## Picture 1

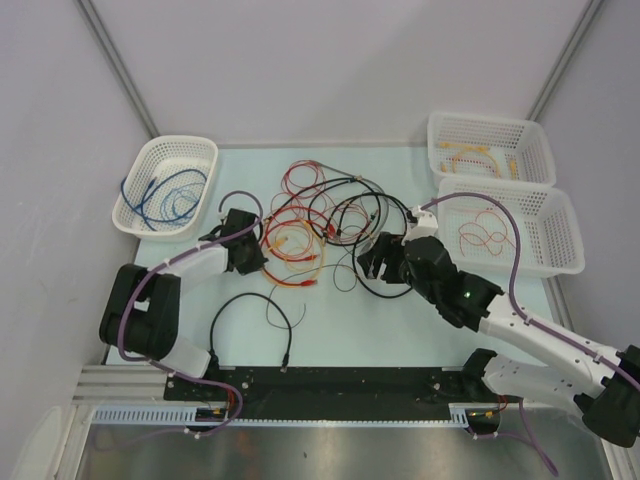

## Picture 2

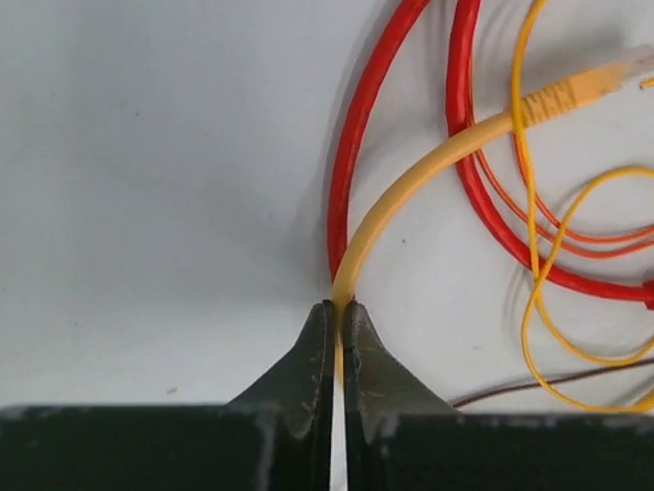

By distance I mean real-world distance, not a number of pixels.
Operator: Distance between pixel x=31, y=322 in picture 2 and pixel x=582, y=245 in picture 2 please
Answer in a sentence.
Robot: The segment joining pixel x=31, y=322 in picture 2 and pixel x=582, y=245 in picture 2 has a length of 17.1 cm.
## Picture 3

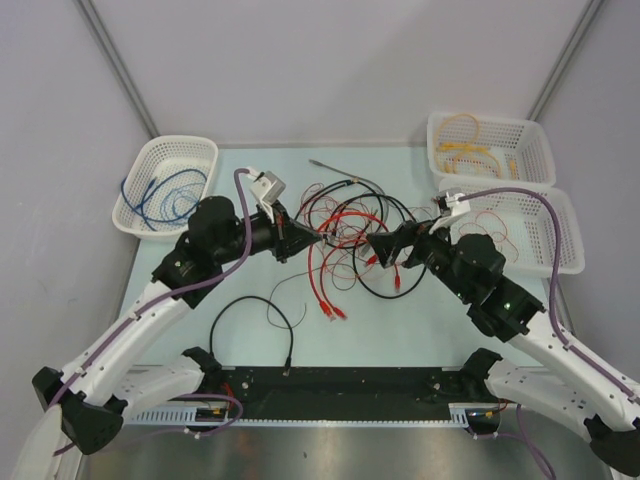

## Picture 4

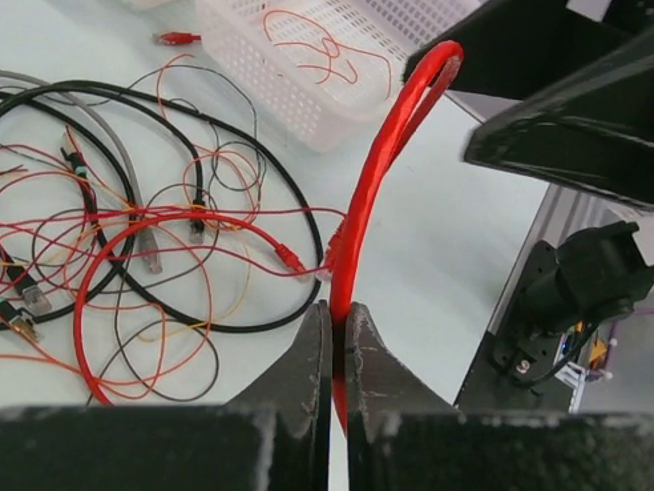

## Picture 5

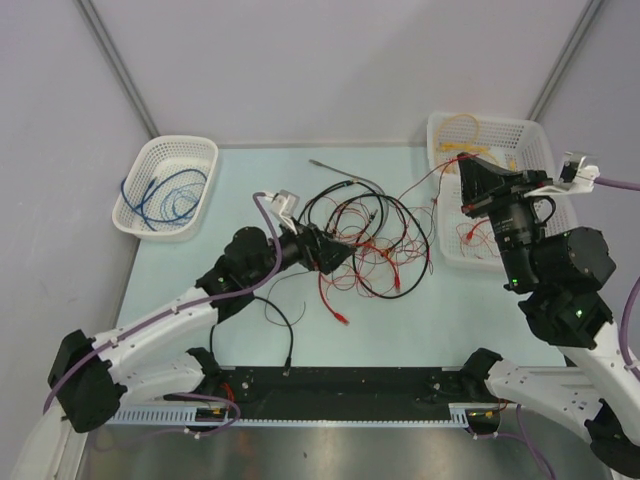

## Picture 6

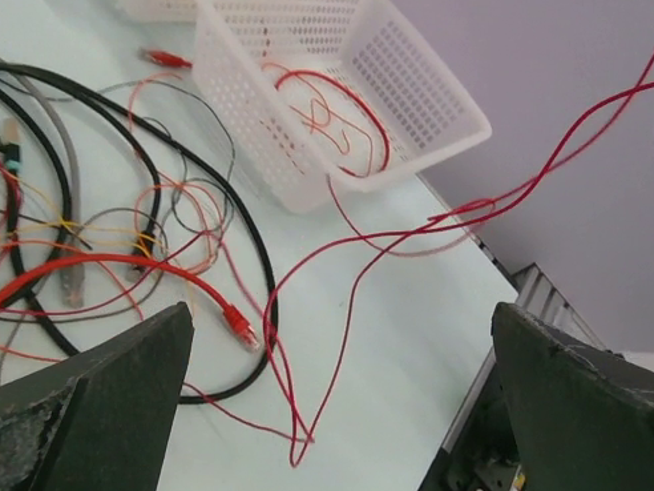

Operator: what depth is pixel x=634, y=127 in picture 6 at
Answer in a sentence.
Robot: From where the picture was taken, pixel x=634, y=127 in picture 6 is about 61.3 cm away.
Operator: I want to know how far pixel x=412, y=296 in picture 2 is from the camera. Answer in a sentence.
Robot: Relative to the camera, pixel x=412, y=296 in picture 2 sits at a depth of 16.6 cm.
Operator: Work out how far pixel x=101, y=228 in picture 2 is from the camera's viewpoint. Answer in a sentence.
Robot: The camera is separated from pixel x=101, y=228 in picture 2 by 13.7 cm.
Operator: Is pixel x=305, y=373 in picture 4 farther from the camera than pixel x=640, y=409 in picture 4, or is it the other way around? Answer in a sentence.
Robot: Of the pair pixel x=305, y=373 in picture 4 and pixel x=640, y=409 in picture 4, the one farther out is pixel x=640, y=409 in picture 4.
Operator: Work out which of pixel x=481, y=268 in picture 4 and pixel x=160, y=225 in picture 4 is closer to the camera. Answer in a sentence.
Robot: Between pixel x=160, y=225 in picture 4 and pixel x=481, y=268 in picture 4, the nearer to the camera turns out to be pixel x=160, y=225 in picture 4.
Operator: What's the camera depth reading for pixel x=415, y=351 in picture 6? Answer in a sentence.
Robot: The distance from the camera to pixel x=415, y=351 in picture 6 comes out to 53.4 cm.
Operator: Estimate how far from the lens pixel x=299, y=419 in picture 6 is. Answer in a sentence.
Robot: Seen from the camera, pixel x=299, y=419 in picture 6 lies at a depth of 42.0 cm.
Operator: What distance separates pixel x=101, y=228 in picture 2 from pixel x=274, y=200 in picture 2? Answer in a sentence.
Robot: Measured in 3D, the distance from pixel x=101, y=228 in picture 2 to pixel x=274, y=200 in picture 2 is 4.6 cm.
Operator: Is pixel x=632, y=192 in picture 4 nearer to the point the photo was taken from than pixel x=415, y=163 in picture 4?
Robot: Yes
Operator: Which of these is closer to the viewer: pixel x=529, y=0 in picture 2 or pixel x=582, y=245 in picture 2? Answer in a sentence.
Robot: Of the two, pixel x=529, y=0 in picture 2 and pixel x=582, y=245 in picture 2, the one nearest the camera is pixel x=529, y=0 in picture 2.
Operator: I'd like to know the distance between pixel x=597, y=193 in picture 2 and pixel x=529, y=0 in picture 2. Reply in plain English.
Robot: Straight-line distance, pixel x=597, y=193 in picture 2 to pixel x=529, y=0 in picture 2: 6.6 cm.
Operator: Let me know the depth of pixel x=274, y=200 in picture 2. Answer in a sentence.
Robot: From where the picture was taken, pixel x=274, y=200 in picture 2 is about 14.4 cm away.
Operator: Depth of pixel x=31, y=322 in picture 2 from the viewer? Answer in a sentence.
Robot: From the lens, pixel x=31, y=322 in picture 2 is about 14.3 cm away.
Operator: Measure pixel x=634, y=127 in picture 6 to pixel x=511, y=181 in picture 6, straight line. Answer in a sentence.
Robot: A string stretched from pixel x=634, y=127 in picture 6 to pixel x=511, y=181 in picture 6 would measure 16.7 cm.
